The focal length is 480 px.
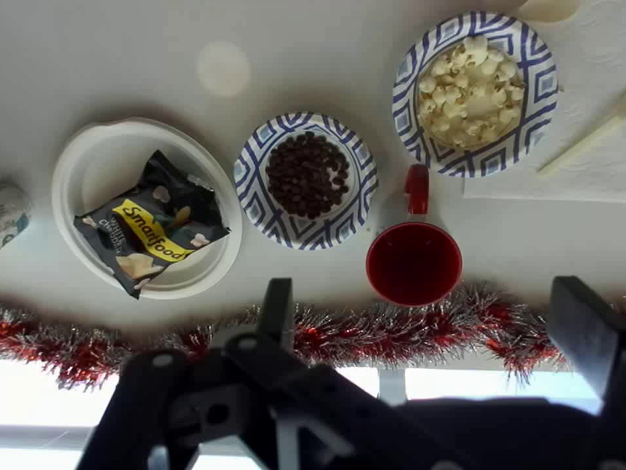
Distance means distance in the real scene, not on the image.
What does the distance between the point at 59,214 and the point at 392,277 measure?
0.405 metres

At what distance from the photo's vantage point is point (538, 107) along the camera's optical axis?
448 millimetres

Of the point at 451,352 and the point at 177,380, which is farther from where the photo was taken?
the point at 451,352

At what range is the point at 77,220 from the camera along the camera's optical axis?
1.870ft

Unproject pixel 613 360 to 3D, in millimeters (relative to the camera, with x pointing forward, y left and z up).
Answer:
(122, -79, -33)

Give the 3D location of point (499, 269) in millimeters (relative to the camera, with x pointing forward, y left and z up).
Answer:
(544, -216, -40)

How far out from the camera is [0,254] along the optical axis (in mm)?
643

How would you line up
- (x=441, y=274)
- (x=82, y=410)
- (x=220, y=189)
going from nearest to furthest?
(x=441, y=274), (x=220, y=189), (x=82, y=410)

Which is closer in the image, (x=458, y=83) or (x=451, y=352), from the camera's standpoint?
(x=458, y=83)

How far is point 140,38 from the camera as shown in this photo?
1.653 ft

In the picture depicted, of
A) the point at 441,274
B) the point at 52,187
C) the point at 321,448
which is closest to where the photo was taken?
the point at 321,448

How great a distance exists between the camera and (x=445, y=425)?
88 mm

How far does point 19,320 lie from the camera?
2.148 ft

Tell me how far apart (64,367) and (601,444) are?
69.4cm

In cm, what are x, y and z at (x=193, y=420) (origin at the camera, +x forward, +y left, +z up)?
(11.0, 2.7, -4.3)

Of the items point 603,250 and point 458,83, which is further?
point 603,250

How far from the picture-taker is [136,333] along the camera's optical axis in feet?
2.162

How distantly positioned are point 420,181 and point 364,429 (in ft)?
1.375

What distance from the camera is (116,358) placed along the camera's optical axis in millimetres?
643

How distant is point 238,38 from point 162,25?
8.0 centimetres

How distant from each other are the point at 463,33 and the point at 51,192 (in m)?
0.502

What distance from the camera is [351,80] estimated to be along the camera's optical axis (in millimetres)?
486

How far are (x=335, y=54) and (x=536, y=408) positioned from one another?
442 mm
